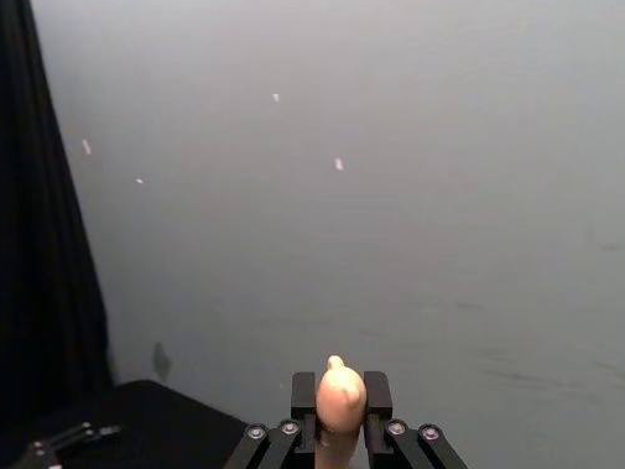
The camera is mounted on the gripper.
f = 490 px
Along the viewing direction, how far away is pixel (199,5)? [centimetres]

61.2

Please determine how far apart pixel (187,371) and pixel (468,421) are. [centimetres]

51.2

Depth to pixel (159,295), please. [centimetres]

83.3

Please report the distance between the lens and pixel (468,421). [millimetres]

457

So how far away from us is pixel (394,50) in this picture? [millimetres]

436

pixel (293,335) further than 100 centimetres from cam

No.

